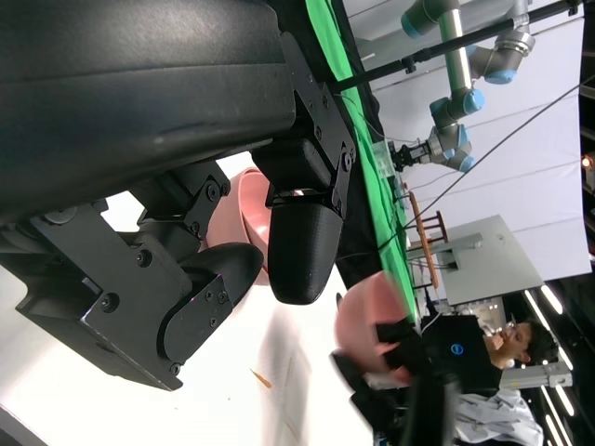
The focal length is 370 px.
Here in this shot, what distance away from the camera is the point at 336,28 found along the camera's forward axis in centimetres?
94.0

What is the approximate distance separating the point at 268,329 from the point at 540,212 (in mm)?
2541

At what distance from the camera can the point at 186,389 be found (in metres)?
0.269

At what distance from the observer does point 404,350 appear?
1.079 feet

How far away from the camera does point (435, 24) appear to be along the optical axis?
1887mm

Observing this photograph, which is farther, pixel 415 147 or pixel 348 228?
pixel 415 147

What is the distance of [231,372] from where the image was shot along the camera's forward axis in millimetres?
329

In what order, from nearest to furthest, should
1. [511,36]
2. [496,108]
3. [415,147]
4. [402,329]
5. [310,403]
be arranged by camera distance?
[402,329]
[310,403]
[415,147]
[511,36]
[496,108]

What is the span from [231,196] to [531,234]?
2688mm

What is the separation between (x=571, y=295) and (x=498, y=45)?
13.263ft

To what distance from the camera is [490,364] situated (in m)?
1.549

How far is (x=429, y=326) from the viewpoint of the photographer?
5.706 feet

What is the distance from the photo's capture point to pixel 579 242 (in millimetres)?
2472

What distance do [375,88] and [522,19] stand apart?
1281 mm

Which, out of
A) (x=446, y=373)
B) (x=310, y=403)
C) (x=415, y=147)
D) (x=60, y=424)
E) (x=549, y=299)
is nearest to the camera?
(x=60, y=424)

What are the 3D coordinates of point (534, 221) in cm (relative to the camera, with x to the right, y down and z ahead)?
(153.6, -0.9, 242.6)

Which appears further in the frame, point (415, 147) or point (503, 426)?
point (503, 426)

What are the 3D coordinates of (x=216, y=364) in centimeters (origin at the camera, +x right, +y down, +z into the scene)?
(-7.3, 12.0, 31.2)

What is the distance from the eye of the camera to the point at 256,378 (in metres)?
0.366

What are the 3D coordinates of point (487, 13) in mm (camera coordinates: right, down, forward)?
(1157, -1314, 2282)

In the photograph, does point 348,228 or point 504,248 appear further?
point 504,248

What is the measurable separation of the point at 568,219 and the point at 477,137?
0.873 meters

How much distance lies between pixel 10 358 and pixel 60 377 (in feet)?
0.089
